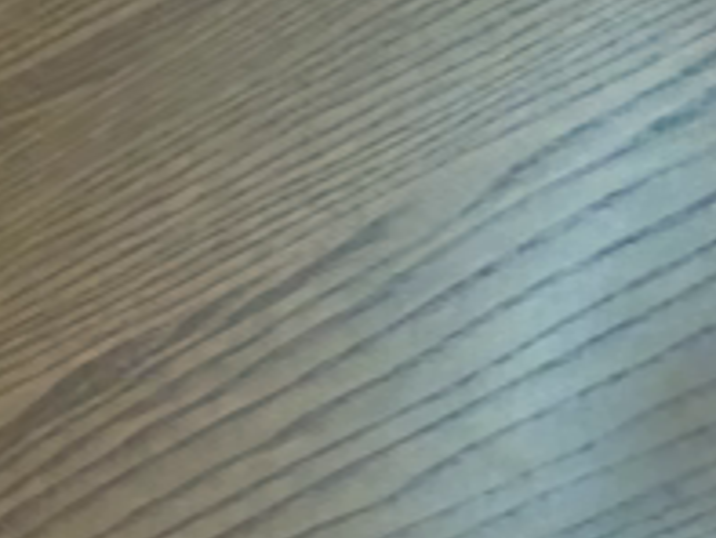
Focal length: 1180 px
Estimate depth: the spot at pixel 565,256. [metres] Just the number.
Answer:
0.325
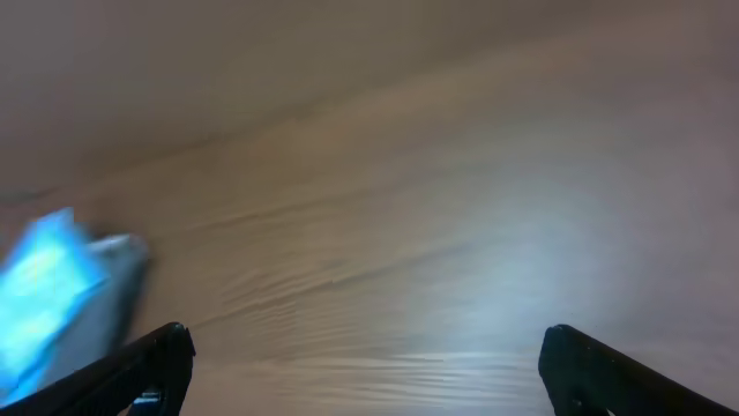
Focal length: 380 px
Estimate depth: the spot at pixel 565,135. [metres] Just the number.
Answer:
0.428
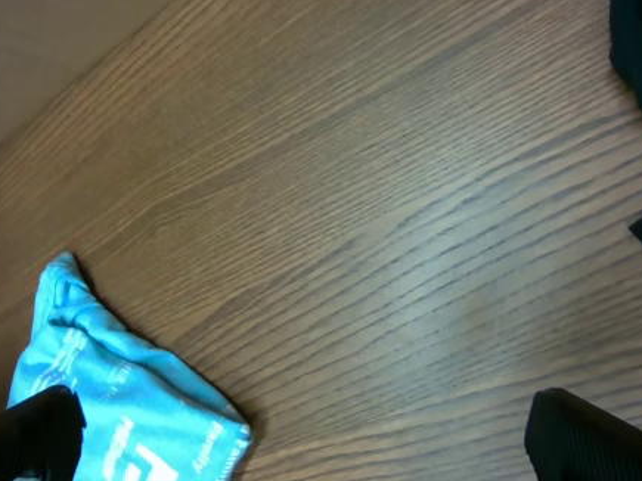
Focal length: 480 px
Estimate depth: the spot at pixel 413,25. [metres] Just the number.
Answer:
0.328
